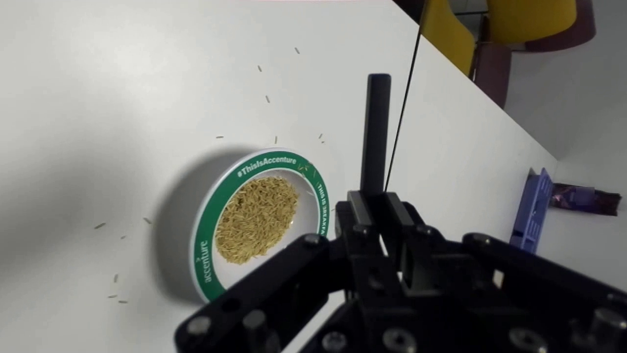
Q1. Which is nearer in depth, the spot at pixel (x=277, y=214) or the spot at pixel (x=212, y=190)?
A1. It's the spot at pixel (x=212, y=190).

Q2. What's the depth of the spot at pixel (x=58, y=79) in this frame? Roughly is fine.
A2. Looks like 24 cm.

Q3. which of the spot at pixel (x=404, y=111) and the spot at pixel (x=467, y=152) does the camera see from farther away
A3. I'd go with the spot at pixel (x=467, y=152).

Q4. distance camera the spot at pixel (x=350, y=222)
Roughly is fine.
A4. It's about 14 cm away.

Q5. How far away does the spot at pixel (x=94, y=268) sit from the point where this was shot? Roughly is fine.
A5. I'd say 28 cm.

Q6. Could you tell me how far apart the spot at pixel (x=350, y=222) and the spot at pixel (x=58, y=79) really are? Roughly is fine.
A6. Best guess: 23 cm.

